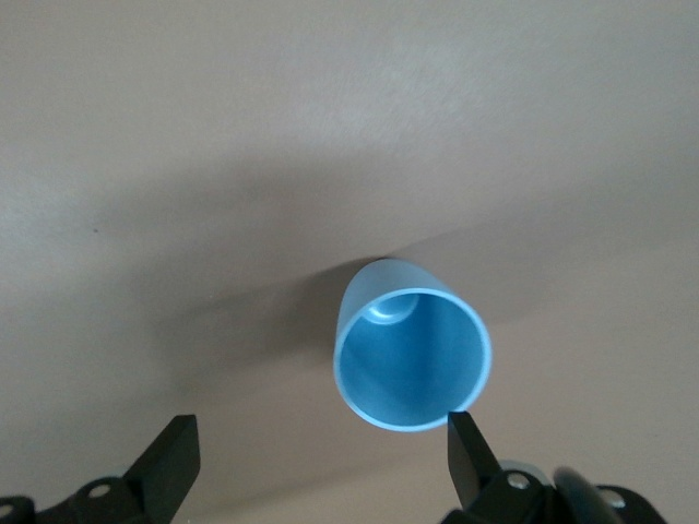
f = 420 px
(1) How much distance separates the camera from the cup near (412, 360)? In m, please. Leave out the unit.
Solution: 0.272
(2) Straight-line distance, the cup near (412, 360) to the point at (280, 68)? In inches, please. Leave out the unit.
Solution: 8.0
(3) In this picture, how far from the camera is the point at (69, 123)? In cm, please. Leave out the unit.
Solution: 26.7
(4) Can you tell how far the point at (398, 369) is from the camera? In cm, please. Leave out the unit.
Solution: 26.8
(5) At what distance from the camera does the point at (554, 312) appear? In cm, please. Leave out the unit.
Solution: 31.9
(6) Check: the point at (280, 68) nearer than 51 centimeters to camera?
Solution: yep
